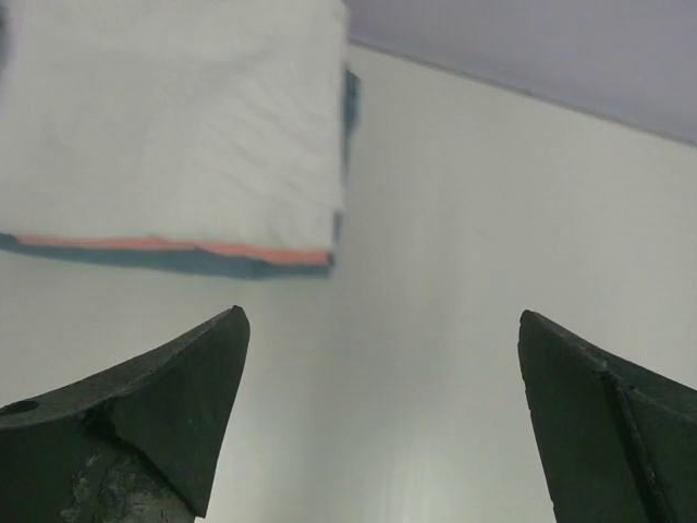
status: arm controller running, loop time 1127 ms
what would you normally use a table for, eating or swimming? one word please eating
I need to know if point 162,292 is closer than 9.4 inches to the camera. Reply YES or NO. NO
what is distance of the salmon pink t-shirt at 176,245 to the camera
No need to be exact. 14 inches
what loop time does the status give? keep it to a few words 1127 ms
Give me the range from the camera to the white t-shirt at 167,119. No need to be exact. 15 inches
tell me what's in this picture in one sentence two dark gripper fingers are open over a pale surface, with a stack of folded white, salmon pink and teal-blue fabric at the upper left and a lavender-grey area along the top right.
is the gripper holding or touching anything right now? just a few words no, it's empty
